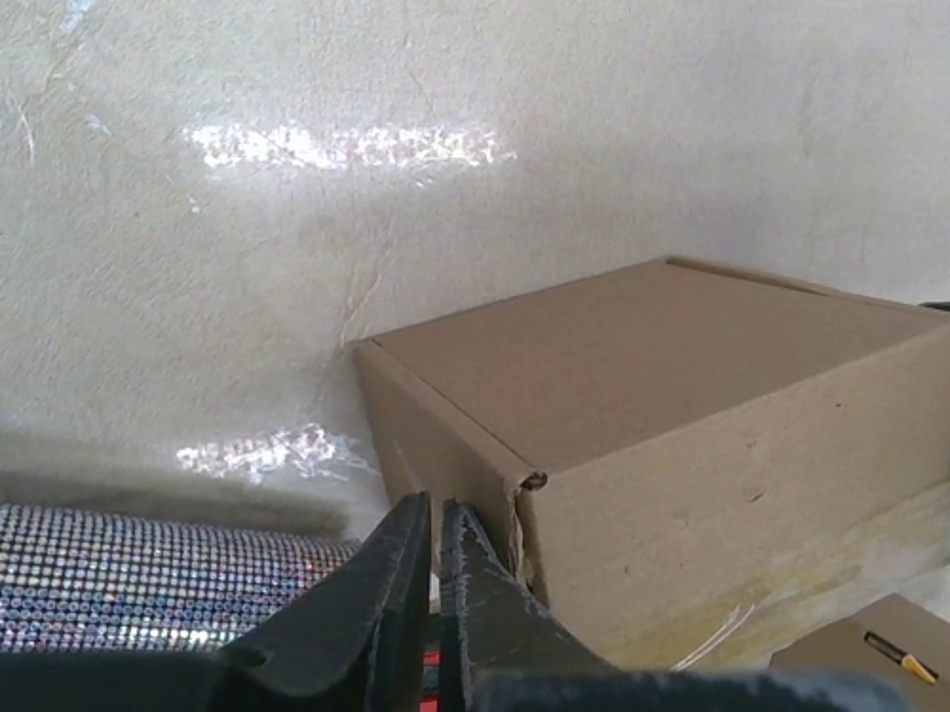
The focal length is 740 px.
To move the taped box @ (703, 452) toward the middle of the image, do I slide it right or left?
Left.

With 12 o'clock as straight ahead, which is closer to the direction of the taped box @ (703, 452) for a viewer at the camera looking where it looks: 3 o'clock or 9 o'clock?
3 o'clock.

